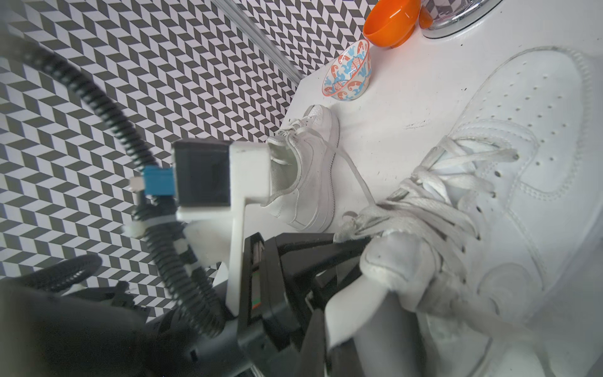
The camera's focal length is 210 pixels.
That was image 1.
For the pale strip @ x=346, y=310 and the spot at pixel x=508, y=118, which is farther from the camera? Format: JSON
{"answer": "spot at pixel x=508, y=118"}

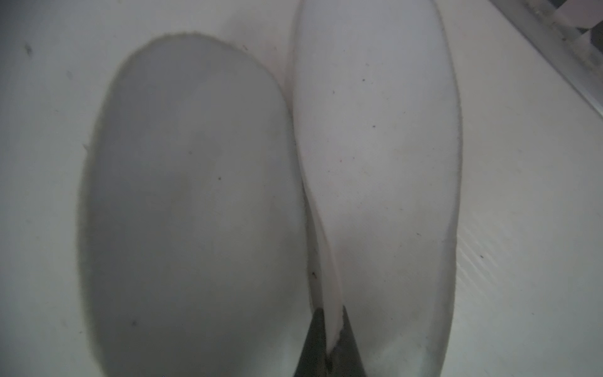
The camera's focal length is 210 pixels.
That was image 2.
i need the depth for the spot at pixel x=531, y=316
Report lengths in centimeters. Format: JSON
{"answer_cm": 10.7}

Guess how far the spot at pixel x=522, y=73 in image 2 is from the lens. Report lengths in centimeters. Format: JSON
{"answer_cm": 11.4}

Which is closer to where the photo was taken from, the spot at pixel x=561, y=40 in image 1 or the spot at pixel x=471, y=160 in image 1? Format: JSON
{"answer": "spot at pixel x=471, y=160 in image 1"}

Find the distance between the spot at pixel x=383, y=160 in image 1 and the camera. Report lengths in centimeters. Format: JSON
{"answer_cm": 31.2}

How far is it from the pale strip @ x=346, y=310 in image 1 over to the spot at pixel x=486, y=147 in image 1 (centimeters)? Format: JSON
{"answer_cm": 12.3}

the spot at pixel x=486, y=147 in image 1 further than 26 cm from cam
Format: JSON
{"answer": false}

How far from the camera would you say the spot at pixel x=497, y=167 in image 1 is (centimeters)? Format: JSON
{"answer_cm": 12.0}

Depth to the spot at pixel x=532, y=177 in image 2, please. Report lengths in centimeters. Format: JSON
{"answer_cm": 11.1}

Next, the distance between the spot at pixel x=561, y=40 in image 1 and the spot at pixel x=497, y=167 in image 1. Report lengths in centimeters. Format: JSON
{"answer_cm": 22.1}

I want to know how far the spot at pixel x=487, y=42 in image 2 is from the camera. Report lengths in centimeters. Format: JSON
{"answer_cm": 11.5}

